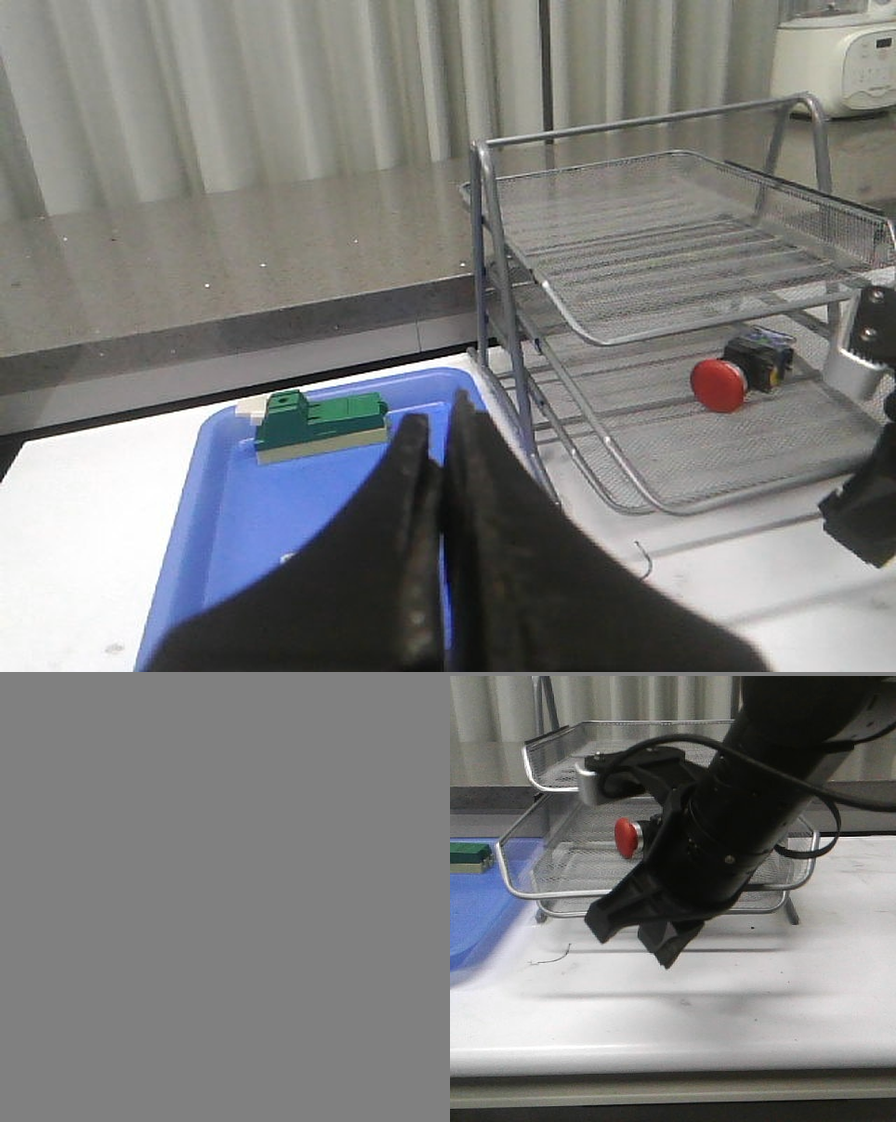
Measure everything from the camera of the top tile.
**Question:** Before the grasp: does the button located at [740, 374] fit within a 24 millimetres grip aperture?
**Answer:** no

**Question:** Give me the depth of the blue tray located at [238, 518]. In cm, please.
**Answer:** roughly 55.7 centimetres

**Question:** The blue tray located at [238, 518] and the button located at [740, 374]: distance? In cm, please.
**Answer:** roughly 42.4 centimetres

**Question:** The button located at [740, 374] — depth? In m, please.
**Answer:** roughly 0.565 metres

